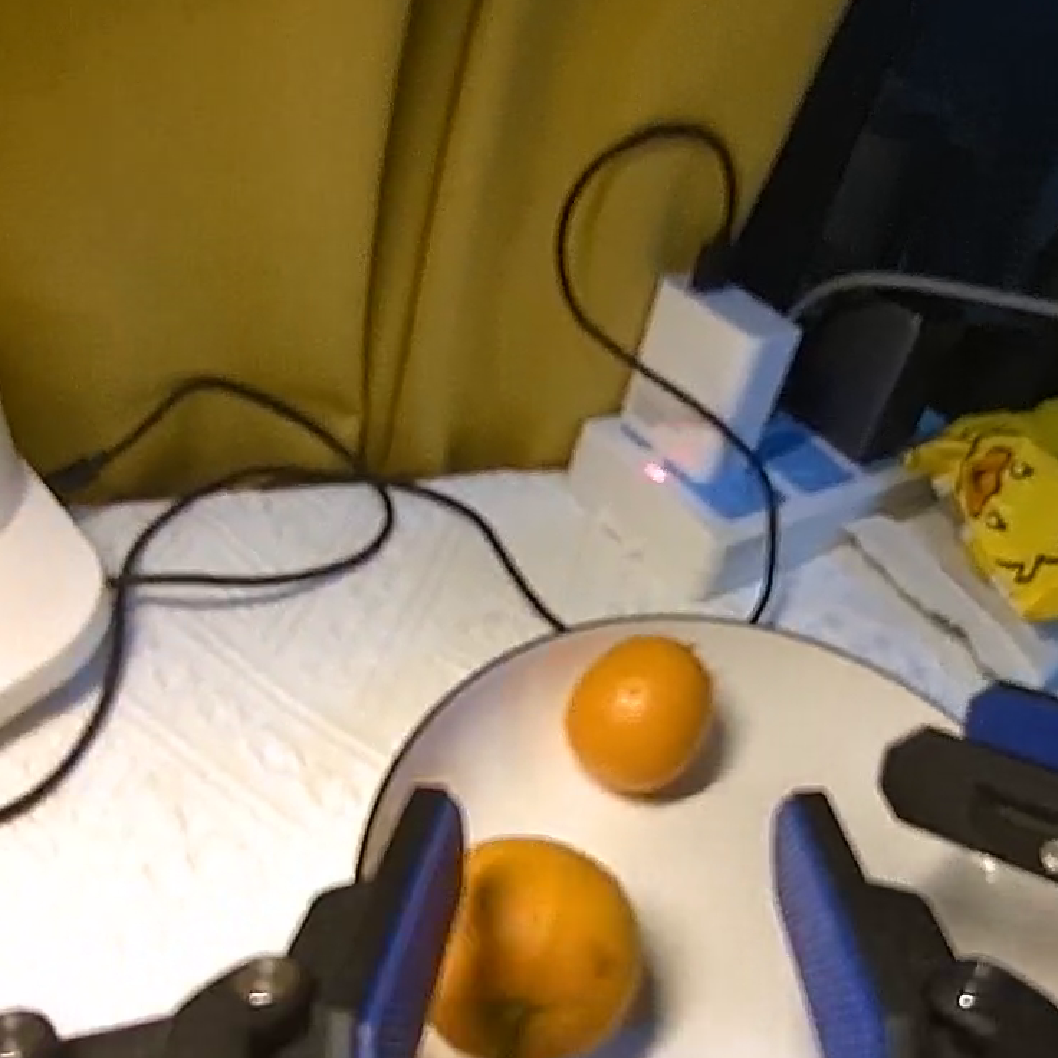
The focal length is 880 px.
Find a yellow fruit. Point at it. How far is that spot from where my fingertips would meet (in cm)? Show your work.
Where the fingertips would meet: at (610, 826), depth ≈ 13.1 cm
Yellow fruit: at (637, 715), depth ≈ 19.2 cm
Forward = object depth - fingertip depth = 19.2 - 13.1 = 6.1 cm
Right of the fingertips ≈ 0.6 cm
Down from the fingertips ≈ -0.9 cm
Straight-line distance = √(forward² + right² + down²) = √(6.1² + 0.6² + (-0.9)²) = 6.2 cm
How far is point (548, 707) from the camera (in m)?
0.21
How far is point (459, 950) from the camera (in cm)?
13.4
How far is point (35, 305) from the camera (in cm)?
19.0
